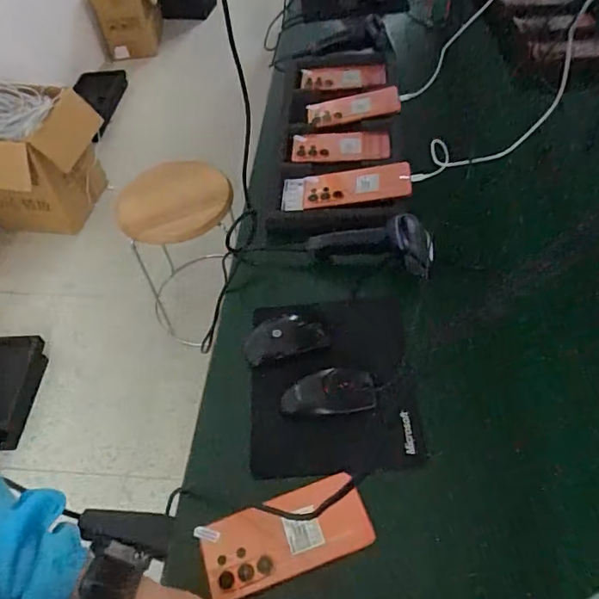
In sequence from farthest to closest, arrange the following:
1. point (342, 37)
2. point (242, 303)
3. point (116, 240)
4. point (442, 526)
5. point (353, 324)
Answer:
point (116, 240)
point (342, 37)
point (242, 303)
point (353, 324)
point (442, 526)

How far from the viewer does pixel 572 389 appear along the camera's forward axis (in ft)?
1.805

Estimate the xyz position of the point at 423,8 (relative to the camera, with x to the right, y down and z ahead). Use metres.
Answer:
(0.307, -0.724, 1.270)

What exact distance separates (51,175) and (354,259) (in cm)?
129.5

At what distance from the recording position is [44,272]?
1.712m

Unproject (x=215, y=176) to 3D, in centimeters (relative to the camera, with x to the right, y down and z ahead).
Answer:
(-21.8, -31.9, 133.0)

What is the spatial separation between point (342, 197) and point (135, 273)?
105.0 centimetres

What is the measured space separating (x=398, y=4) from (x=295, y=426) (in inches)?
42.33

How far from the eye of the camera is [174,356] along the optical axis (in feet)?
4.915

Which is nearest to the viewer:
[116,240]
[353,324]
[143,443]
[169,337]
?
[353,324]

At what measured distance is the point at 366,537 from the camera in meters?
0.512

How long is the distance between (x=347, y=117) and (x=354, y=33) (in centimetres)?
25.6

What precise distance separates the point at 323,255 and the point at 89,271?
1.207 meters

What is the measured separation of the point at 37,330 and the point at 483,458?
4.700 ft

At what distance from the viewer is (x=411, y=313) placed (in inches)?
25.39

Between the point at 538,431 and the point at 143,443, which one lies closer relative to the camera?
the point at 538,431

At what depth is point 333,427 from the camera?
588 millimetres

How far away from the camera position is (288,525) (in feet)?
1.736

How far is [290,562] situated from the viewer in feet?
1.666

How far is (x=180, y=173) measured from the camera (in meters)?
1.334

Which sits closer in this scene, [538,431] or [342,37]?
[538,431]

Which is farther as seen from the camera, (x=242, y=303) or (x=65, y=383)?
(x=65, y=383)

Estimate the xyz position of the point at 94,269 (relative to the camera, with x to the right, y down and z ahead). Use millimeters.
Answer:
(-678, -98, 1689)
